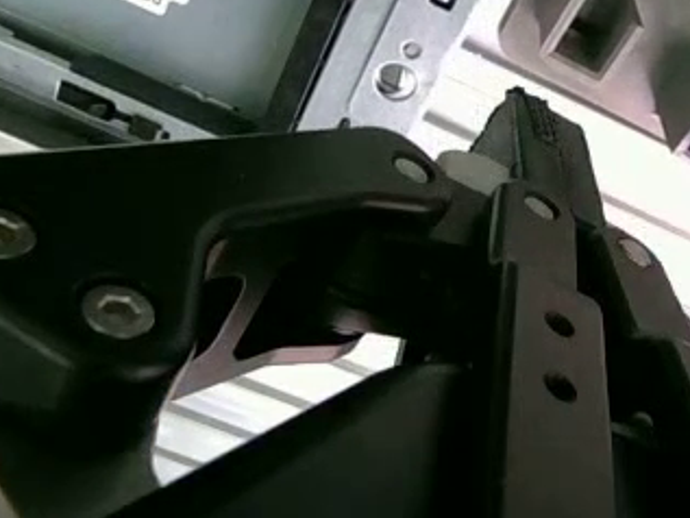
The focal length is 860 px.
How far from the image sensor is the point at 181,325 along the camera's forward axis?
8.0 centimetres

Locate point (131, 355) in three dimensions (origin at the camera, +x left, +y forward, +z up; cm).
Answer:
(1.7, 7.5, -0.8)

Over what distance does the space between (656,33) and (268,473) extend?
12.72 inches

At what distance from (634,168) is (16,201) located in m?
0.35

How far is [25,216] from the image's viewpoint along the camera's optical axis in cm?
8.4

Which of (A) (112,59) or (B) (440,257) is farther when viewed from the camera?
(A) (112,59)

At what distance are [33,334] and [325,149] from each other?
1.90 inches

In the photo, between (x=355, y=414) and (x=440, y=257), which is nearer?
(x=355, y=414)

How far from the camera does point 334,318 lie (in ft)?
0.36

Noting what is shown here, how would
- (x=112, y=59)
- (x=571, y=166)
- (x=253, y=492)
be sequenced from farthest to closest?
(x=112, y=59) > (x=571, y=166) > (x=253, y=492)

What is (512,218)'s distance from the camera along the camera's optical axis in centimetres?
11.1

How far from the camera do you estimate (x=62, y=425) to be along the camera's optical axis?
0.254ft

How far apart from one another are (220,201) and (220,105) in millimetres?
131

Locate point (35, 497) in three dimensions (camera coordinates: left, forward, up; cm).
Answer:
(2.5, 7.5, -1.9)

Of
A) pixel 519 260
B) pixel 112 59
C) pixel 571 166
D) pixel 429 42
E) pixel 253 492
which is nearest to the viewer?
pixel 253 492

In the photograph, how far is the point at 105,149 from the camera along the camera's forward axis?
0.317ft

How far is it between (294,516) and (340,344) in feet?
0.14

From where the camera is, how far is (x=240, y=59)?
21.5 centimetres

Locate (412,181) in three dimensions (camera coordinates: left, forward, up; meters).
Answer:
(-0.009, 0.114, 0.010)

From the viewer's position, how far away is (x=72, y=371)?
0.07 m

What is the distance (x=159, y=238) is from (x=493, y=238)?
0.137 ft

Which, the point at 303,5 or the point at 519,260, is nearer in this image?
the point at 519,260

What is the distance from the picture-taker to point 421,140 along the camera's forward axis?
397 mm
